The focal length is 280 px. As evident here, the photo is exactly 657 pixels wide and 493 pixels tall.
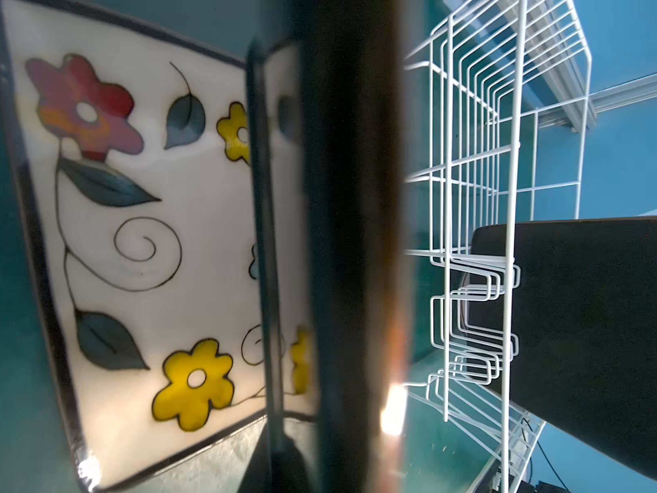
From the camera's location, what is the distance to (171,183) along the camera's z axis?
0.15 metres

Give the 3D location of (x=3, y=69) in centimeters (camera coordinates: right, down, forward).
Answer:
(-13.2, -6.8, 10.5)

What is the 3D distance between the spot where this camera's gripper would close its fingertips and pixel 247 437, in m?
0.12

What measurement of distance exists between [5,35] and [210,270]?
0.12m

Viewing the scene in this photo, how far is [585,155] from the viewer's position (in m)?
0.75

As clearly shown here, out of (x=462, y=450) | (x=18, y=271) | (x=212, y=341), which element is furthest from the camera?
(x=462, y=450)

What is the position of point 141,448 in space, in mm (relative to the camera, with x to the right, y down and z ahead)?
(-103, 104, 133)

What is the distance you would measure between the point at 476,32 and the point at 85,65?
394 mm

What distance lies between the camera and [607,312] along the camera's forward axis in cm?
28.1

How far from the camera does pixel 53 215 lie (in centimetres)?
11.4

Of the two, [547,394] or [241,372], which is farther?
[547,394]

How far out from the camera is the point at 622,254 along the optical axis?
27.5cm

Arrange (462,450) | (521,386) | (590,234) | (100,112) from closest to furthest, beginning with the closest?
(100,112)
(590,234)
(521,386)
(462,450)

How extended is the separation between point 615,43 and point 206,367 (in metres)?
0.76

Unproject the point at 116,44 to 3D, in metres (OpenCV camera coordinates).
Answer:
(-0.106, -0.093, 0.135)

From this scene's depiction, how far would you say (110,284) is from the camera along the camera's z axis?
12.7 centimetres

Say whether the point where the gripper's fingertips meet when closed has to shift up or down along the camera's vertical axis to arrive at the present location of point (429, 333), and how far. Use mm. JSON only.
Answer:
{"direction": "down", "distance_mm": 52}

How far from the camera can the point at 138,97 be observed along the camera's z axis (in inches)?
5.54

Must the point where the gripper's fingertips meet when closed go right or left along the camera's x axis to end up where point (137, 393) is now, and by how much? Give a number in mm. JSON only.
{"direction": "left", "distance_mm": 92}

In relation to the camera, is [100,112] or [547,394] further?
[547,394]

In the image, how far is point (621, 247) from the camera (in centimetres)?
27.6

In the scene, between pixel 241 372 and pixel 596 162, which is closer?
pixel 241 372

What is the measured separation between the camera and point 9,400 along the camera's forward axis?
0.336ft

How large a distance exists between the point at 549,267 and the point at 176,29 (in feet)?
1.26

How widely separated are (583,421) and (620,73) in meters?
0.67

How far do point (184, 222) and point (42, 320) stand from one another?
7.8 cm

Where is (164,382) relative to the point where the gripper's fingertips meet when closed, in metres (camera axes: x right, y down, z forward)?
(-0.083, 0.013, 0.053)
